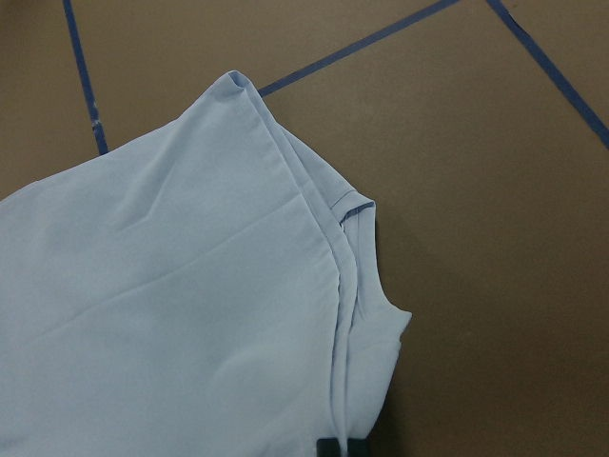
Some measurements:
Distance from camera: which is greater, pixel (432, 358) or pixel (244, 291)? pixel (244, 291)
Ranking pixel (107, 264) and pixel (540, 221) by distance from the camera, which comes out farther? pixel (107, 264)
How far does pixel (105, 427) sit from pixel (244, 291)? about 14.8 centimeters
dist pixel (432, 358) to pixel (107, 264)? about 28.5 centimeters
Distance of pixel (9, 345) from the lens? about 38.4 centimeters
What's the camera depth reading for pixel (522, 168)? about 34.1 centimeters
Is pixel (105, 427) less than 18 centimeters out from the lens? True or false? false
